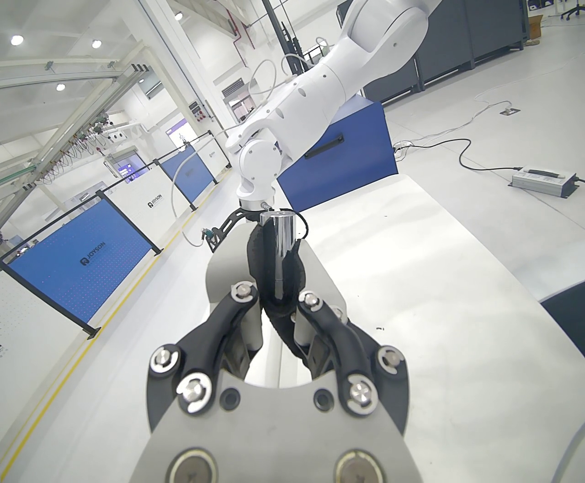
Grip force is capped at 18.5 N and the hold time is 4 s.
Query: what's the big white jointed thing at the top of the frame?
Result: It's a robot arm.
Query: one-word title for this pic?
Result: Robotics
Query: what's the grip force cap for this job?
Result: 18.5 N
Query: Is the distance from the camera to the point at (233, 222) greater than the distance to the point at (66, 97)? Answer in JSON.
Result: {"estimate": false}
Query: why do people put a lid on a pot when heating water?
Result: The lid traps heat and steam, so the water boils faster.
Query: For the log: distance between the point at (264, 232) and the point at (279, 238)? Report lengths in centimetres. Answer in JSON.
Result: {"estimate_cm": 1.0}
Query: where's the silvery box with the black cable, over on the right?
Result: It's sitting on the floor, to the right of the white tabletop.
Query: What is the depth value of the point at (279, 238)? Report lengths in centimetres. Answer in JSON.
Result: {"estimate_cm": 12.4}
